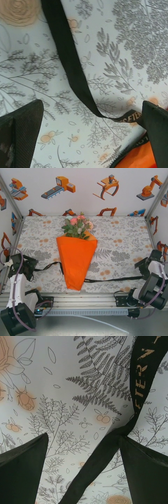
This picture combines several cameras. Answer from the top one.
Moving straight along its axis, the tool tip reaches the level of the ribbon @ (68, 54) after 0.05 metres.
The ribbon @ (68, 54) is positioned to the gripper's left.
